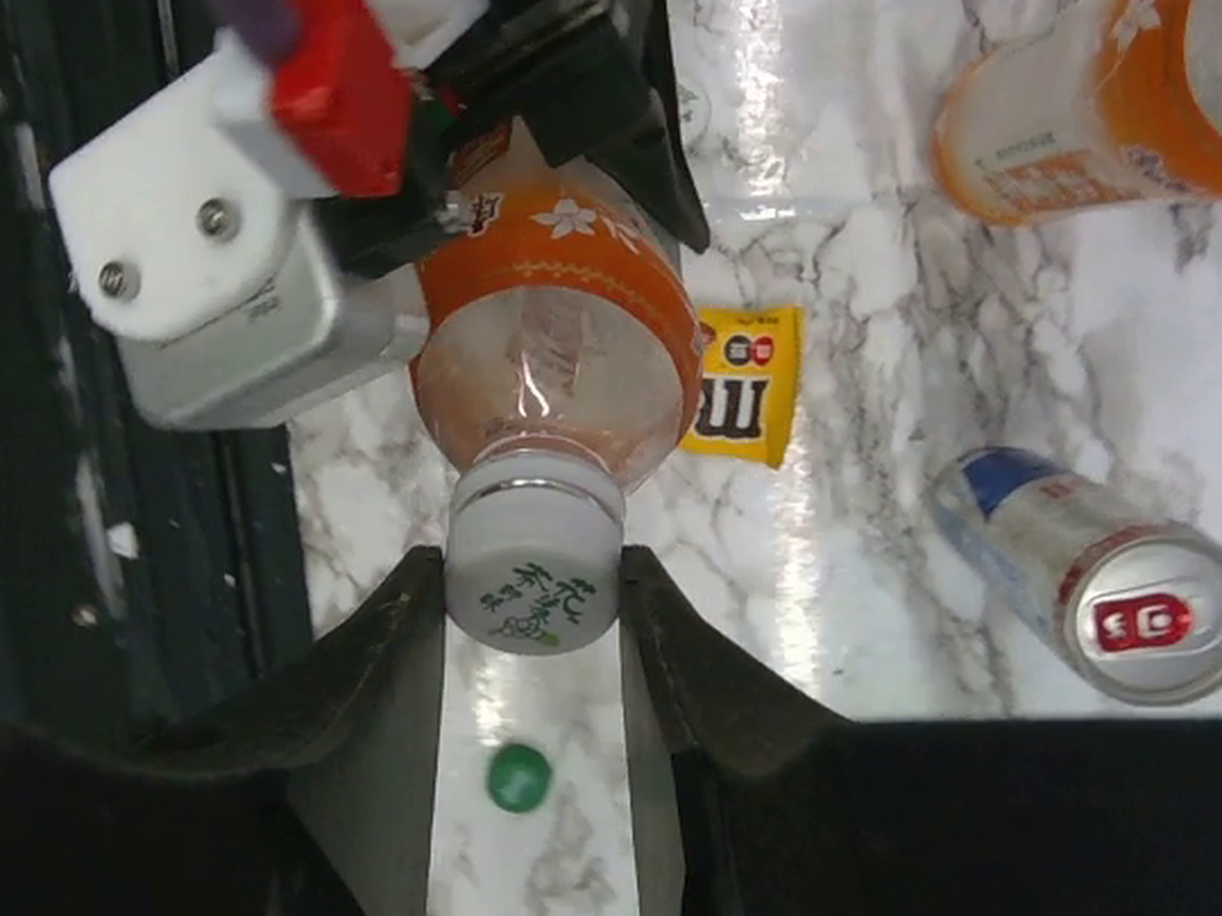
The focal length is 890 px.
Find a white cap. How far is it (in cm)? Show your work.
Position in the image: (533, 540)
Edges: (524, 654), (542, 451)
Apparent span = √((542 - 524)² + (654 - 451)²) = 204 px
Physical span ≈ 3.2 cm
Depth = focal length · physical span / apparent span = 890 · 3.2 / 204 = 14.0 cm
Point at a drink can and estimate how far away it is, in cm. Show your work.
Position in the image: (1139, 601)
Edges: (1052, 648), (1125, 502)
Apparent span = √((1125 - 1052)² + (648 - 502)²) = 163 px
Physical span ≈ 4.8 cm
Depth = focal length · physical span / apparent span = 890 · 4.8 / 163 = 26.2 cm
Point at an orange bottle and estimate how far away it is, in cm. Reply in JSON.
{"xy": [1152, 94], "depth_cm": 18.7}
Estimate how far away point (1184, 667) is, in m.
0.245
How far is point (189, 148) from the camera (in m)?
0.118
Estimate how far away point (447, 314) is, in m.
0.168
